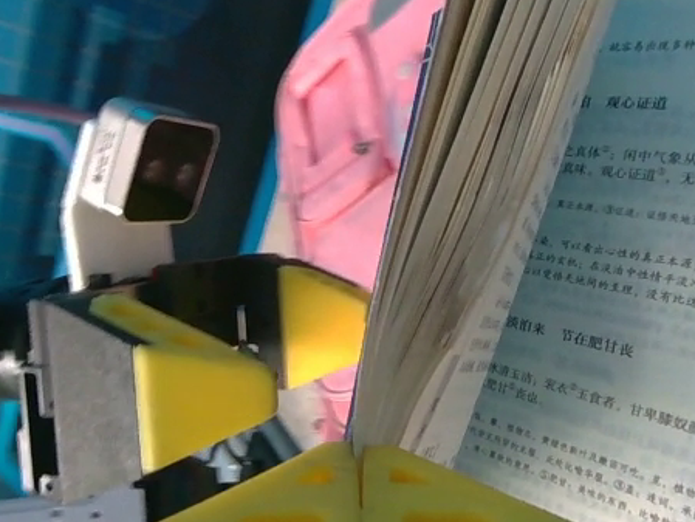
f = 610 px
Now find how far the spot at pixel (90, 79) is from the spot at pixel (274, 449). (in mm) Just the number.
466
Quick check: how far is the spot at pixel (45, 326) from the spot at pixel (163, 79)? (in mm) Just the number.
619
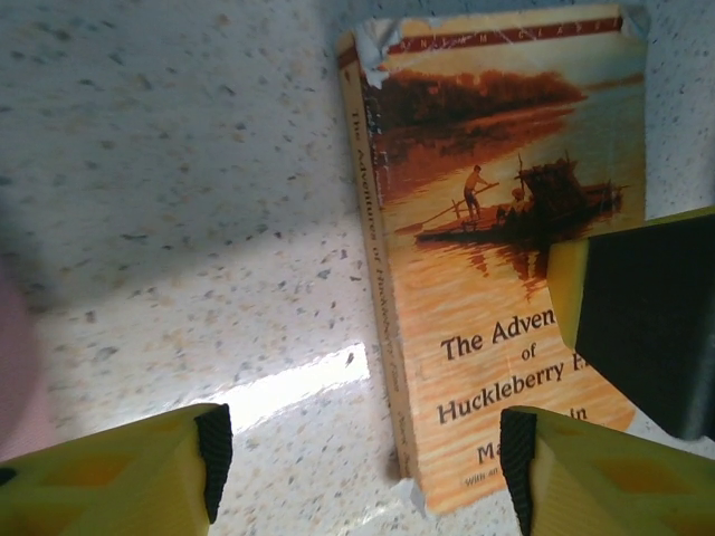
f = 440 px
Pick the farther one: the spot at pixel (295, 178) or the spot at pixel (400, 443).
spot at pixel (400, 443)
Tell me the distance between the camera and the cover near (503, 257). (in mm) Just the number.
154
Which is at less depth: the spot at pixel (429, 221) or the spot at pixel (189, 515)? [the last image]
spot at pixel (189, 515)
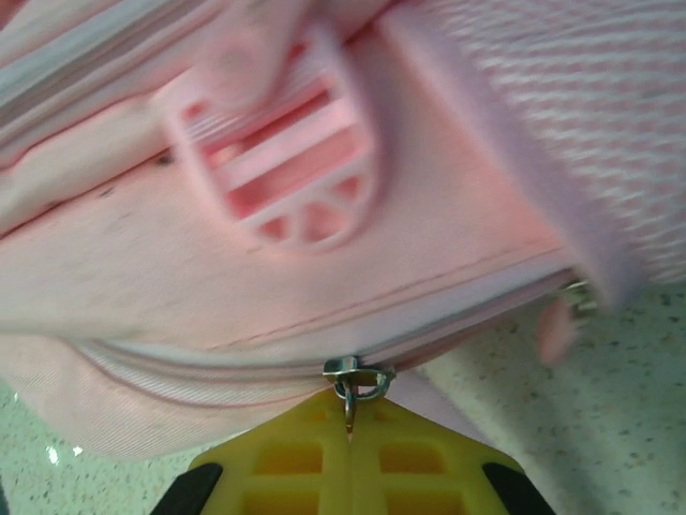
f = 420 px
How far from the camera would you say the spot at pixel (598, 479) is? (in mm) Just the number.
153
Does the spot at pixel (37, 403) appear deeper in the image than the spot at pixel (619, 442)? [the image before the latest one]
yes
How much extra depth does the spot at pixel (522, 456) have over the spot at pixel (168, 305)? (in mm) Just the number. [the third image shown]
75
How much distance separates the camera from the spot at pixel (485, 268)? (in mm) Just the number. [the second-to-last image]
152
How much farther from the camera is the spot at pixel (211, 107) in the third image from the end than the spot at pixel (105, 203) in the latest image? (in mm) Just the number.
680
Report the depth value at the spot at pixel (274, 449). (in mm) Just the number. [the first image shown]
632
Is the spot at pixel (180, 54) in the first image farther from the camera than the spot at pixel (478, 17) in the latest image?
yes
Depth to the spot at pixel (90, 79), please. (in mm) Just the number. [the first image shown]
696
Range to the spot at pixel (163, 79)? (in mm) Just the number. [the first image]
733
